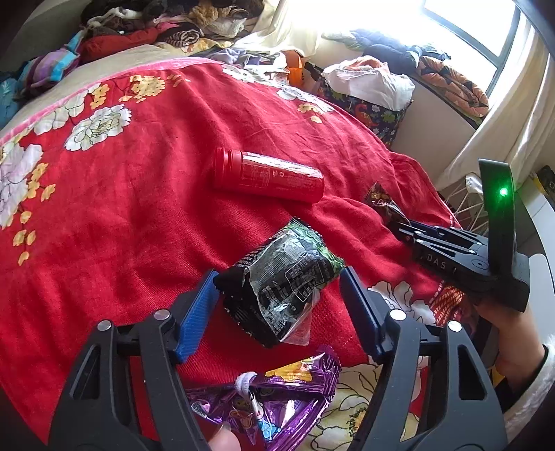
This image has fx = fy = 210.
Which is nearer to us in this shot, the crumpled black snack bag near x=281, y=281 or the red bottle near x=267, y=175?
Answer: The crumpled black snack bag.
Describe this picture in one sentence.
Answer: A black gripper reaches over a red floral bed cover with crumpled wrappers and a red cylinder on it, while a hand on the right holds another black device and clothes are piled in the background.
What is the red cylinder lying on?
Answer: The red floral bed cover.
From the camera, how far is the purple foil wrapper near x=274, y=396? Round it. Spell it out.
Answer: Seven centimetres.
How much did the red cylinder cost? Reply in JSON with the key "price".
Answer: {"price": "can't tell from the photo"}
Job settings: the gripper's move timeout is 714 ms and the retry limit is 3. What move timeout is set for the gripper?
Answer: The gripper's move timeout is 714 ms.
